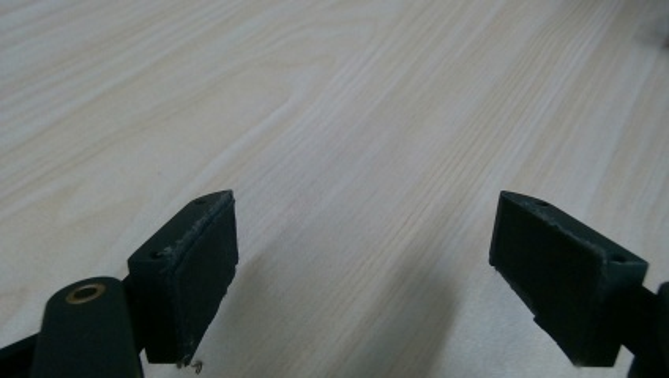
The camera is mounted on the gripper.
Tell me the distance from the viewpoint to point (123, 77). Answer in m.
Approx. 0.149 metres
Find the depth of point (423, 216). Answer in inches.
Approx. 5.0 inches
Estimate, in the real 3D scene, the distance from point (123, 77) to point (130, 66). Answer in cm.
Approx. 0.7 centimetres
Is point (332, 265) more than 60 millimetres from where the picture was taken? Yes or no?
Yes
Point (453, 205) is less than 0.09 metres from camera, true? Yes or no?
No
